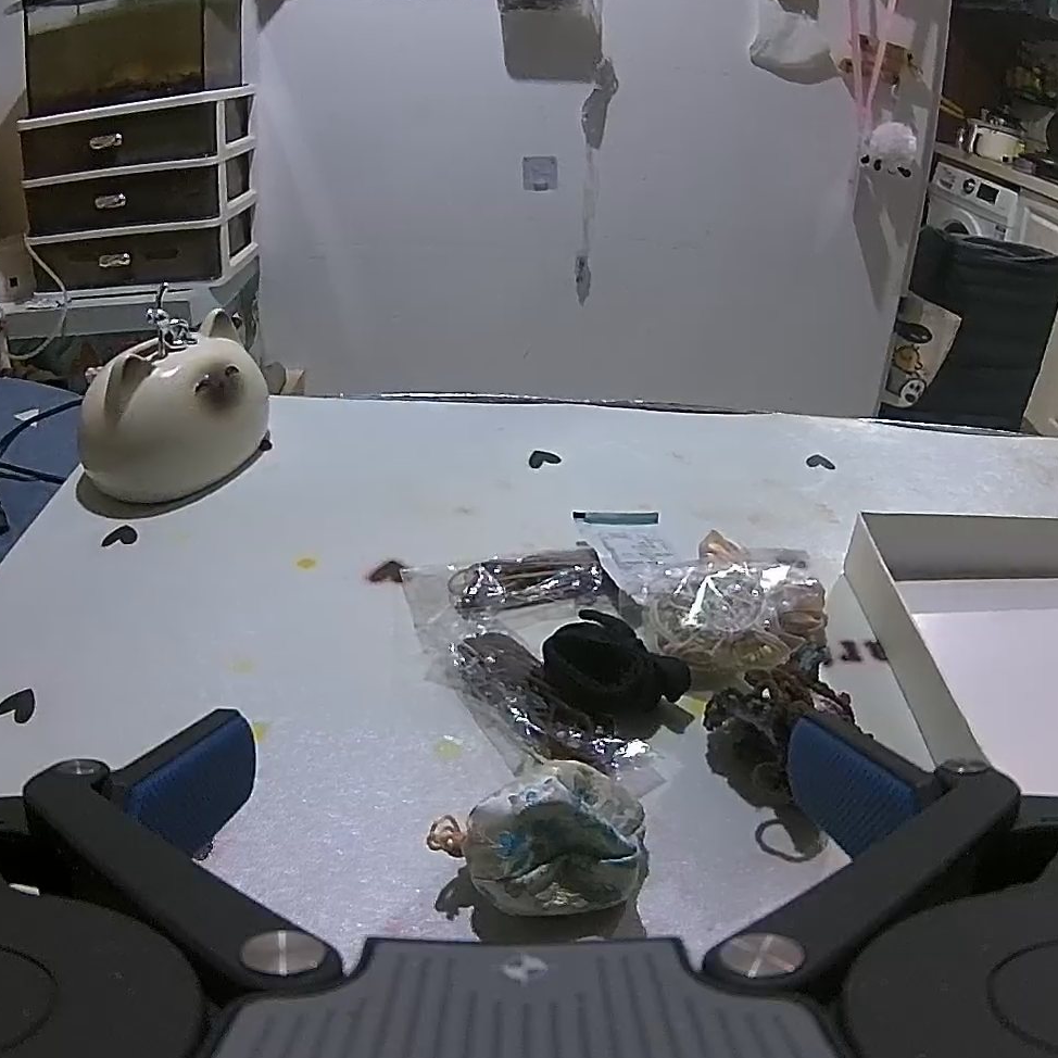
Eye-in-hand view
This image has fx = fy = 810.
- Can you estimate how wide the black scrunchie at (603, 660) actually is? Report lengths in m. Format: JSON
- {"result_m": 0.074}
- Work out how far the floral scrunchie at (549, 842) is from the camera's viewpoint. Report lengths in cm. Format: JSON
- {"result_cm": 33.3}
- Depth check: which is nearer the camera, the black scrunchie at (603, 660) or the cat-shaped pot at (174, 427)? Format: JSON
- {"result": "black scrunchie"}
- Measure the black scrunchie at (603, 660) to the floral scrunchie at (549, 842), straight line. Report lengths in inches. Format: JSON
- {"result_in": 5.7}
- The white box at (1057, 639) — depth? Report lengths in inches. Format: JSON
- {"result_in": 20.1}
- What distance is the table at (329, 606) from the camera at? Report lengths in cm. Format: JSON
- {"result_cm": 52.5}
